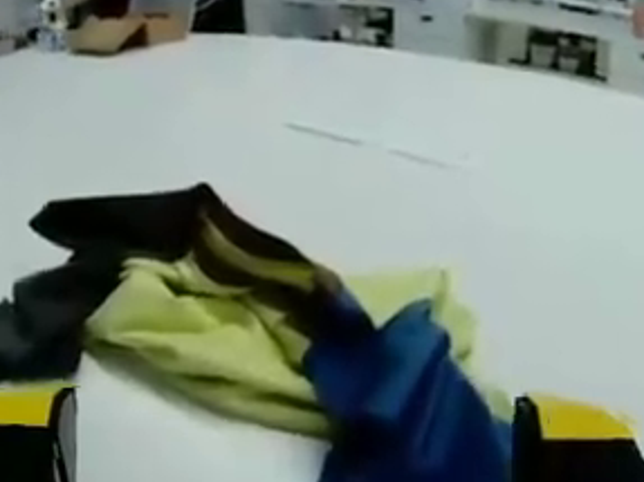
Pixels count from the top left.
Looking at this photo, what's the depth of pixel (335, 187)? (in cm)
49.8 centimetres
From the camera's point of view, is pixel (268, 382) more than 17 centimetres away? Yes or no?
yes
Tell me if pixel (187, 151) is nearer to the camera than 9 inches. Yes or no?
no
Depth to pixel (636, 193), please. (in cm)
48.2 centimetres
